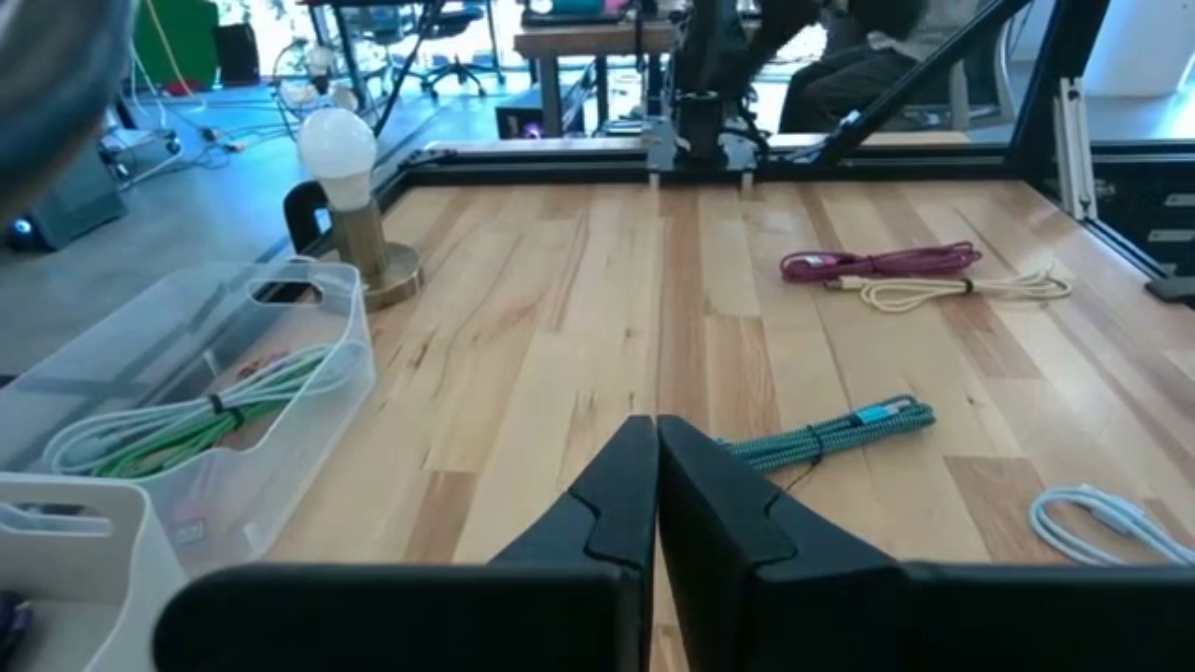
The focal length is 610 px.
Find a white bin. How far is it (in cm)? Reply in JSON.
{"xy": [163, 353], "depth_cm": 39.9}
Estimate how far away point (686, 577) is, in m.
0.08
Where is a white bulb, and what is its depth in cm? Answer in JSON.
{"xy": [338, 142], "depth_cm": 46.0}
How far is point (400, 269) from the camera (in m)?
0.54
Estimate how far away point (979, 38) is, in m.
0.61
